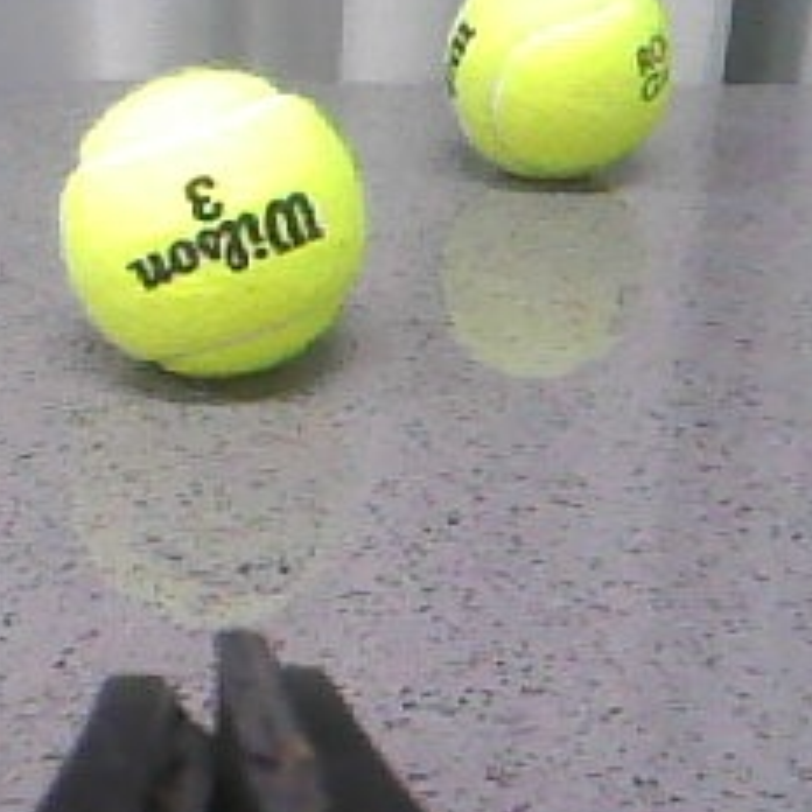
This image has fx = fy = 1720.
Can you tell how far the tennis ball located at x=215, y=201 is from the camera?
13.6 inches.
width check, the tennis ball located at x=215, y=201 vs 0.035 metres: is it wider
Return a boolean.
True
